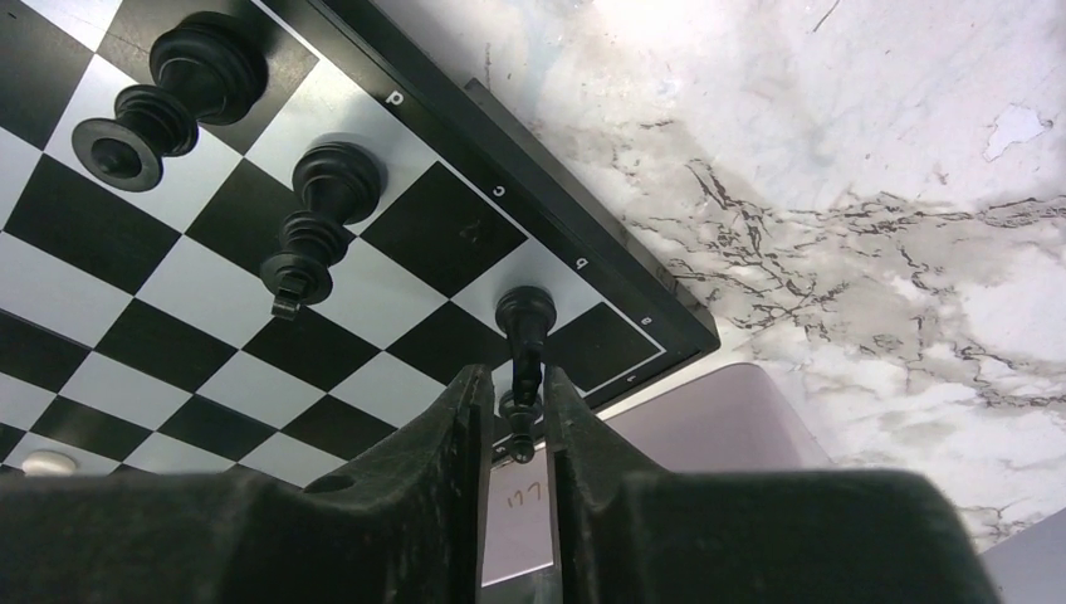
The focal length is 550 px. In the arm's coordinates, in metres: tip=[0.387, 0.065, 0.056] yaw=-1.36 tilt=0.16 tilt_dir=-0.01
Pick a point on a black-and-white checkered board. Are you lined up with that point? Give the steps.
Black-and-white checkered board: pixel (161, 380)
Going straight down, the gripper lands at: (516, 374)
Offset right in the picture ≈ -0.120 m
Offset up in the picture ≈ -0.024 m
Picture right, in the arm's axes = (cos(yaw), sin(yaw)) = (cos(-1.36), sin(-1.36)) = (0.209, -0.978)
Picture up, in the arm's axes = (-sin(yaw), cos(yaw)) = (0.978, 0.209)
Move = offset right × picture right + offset up × picture up = -0.120 × (0.209, -0.978) + (-0.024) × (0.978, 0.209) = (-0.049, 0.112) m
Goal = tip + move = (0.387, 0.065) + (-0.049, 0.112) = (0.338, 0.177) m
Length of the move = √((-0.049)² + 0.112²) = 0.122 m
Lined up (within 0.02 m)? 0.122 ≥ 0.02, so no
